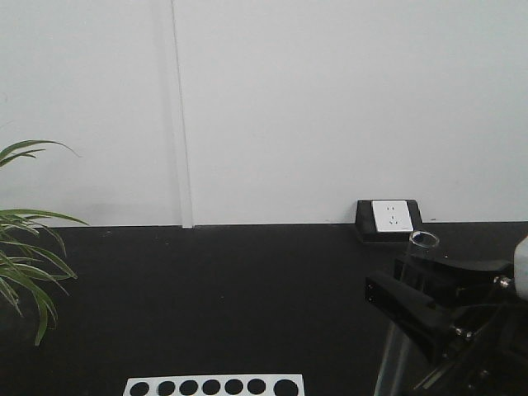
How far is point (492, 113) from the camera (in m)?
0.94
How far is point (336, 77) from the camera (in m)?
0.90
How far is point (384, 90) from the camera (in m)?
0.92
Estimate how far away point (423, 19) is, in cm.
85.9
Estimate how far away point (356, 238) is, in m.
0.99
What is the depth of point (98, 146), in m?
0.97
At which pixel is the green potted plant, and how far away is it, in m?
(29, 267), 0.655 m
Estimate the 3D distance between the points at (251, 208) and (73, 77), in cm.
50.7
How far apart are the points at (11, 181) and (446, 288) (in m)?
1.03
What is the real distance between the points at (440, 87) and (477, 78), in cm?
8.0
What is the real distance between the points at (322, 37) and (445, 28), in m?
0.26
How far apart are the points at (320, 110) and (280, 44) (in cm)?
17.3
